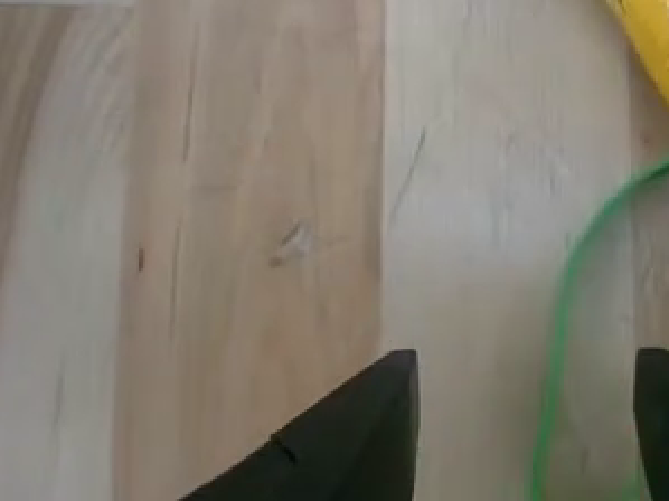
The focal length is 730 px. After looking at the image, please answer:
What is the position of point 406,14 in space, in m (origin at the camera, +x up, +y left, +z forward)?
(0.041, -0.013, 0.125)

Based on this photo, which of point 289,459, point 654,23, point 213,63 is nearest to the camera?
point 289,459

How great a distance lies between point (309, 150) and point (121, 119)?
3.1 centimetres

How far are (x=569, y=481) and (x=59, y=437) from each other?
8.2cm

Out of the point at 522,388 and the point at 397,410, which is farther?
the point at 522,388

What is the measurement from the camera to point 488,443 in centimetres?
11.5

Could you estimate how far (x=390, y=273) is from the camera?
120 mm

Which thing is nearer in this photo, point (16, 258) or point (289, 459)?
point (289, 459)

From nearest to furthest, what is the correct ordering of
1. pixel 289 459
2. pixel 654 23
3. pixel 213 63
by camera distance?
pixel 289 459 → pixel 654 23 → pixel 213 63

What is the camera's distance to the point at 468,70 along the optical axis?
12.2 centimetres

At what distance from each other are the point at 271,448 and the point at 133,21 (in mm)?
86

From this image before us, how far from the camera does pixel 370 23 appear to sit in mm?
125

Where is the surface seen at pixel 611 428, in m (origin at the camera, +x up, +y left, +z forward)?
(-0.029, -0.046, 0.113)

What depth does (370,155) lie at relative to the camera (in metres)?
0.123

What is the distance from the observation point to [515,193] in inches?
4.69

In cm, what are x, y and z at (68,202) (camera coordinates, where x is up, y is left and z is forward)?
(0.8, 4.2, 12.8)

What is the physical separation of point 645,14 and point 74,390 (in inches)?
4.27

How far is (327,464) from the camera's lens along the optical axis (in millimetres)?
70

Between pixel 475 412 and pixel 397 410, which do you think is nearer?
pixel 397 410

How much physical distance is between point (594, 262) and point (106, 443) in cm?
8.4

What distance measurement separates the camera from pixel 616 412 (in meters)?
0.113

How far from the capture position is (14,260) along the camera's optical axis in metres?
0.128

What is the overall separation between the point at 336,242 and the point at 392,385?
0.124 feet
